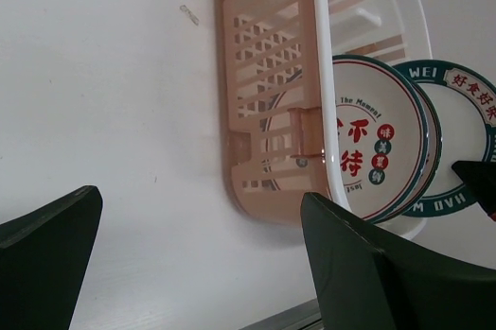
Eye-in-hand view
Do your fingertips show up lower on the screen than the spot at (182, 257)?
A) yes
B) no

B

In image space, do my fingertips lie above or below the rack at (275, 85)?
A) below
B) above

A

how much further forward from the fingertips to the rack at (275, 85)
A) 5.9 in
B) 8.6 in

B

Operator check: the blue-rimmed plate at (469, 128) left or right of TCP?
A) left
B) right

B

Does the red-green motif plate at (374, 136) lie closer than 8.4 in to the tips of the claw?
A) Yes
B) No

B

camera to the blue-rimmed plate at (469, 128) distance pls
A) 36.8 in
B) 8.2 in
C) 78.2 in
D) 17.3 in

D

